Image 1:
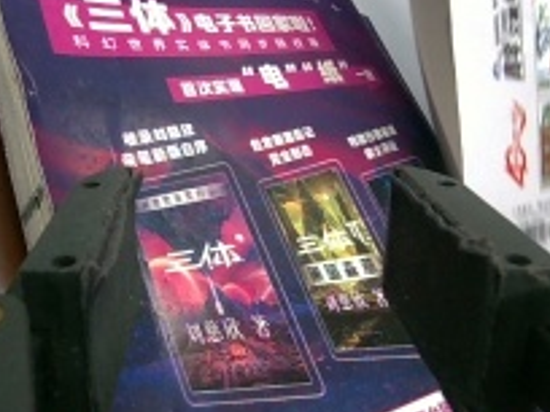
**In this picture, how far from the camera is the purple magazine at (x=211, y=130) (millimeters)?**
182

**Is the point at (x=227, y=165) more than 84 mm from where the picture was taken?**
Yep.

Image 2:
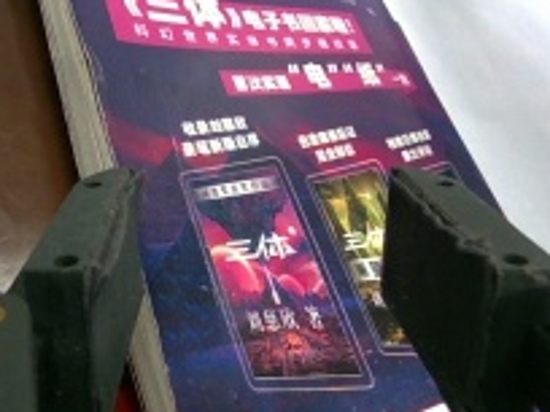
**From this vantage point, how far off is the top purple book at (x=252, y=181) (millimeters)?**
170

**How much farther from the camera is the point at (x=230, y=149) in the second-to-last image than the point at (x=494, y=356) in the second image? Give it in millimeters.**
105

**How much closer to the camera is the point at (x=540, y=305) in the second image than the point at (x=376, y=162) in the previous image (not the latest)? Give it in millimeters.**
147

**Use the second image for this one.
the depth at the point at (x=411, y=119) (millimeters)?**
247

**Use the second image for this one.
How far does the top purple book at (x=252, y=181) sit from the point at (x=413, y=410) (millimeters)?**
75

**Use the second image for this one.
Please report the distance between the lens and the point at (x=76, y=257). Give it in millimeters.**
72

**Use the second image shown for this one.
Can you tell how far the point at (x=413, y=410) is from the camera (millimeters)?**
162

